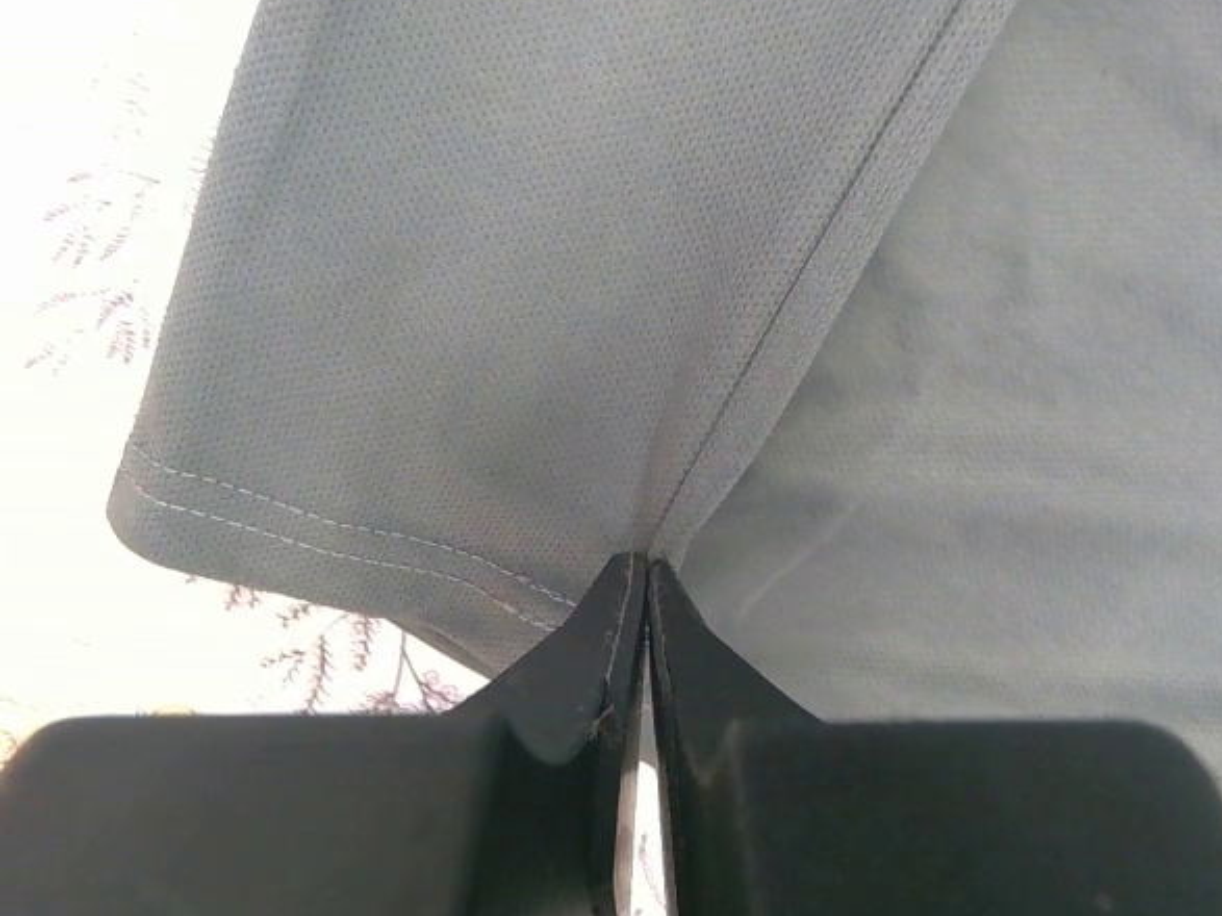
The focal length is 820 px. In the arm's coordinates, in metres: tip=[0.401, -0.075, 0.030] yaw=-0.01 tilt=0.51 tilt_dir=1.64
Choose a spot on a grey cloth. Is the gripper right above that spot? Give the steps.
Grey cloth: pixel (1037, 488)
Going straight down, the gripper lands at: (645, 546)
Error right in the image ≈ 0.072 m
Error up in the image ≈ 0.016 m
Image right, in the arm's axes = (cos(yaw), sin(yaw)) = (cos(-0.01), sin(-0.01)) = (1.000, -0.010)
Image up, in the arm's axes = (-sin(yaw), cos(yaw)) = (0.010, 1.000)
Move = error right × image right + error up × image up = 0.072 × (1.000, -0.010) + 0.016 × (0.010, 1.000) = (0.072, 0.015) m
New position = tip + move = (0.401, -0.075) + (0.072, 0.015) = (0.473, -0.060) m
Length of the move = √(0.072² + 0.015²) = 0.074 m
Lined up (within 0.02 m)? 0.074 ≥ 0.02, so no
